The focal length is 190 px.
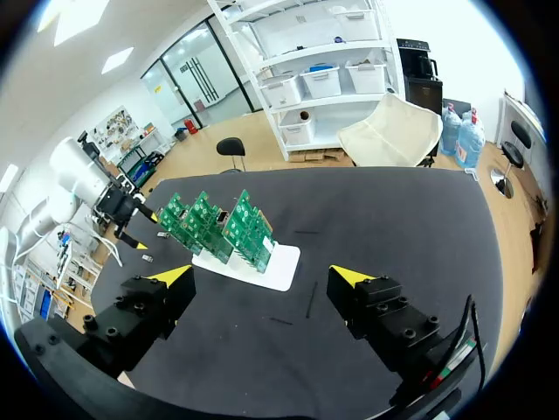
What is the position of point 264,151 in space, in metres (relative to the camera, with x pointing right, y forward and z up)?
(-0.040, 2.115, 0.614)

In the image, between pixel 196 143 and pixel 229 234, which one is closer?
pixel 229 234

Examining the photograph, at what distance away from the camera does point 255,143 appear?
2.357 metres

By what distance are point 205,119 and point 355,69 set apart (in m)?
3.758

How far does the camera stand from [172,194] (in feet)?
2.088

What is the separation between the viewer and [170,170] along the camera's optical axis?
2.959 metres

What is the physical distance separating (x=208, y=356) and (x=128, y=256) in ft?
1.548

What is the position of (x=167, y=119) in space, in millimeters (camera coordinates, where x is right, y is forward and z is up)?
(-2615, 3933, 2204)

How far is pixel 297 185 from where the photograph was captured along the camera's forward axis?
1.357ft

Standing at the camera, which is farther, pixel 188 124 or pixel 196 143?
pixel 188 124

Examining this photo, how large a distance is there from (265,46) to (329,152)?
1.270 meters

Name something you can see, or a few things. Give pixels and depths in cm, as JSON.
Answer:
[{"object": "black table", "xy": [393, 220], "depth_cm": 26.5}, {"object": "white stand", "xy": [278, 267], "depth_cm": 29.5}]

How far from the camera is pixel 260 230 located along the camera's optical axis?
25.7 cm

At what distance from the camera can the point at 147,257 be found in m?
0.436

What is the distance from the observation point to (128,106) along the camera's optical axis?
9.425 ft

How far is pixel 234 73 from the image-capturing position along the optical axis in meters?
2.769

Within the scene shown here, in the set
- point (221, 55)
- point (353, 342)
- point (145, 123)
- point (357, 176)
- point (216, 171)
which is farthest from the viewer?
point (145, 123)

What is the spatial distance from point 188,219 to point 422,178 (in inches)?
17.42
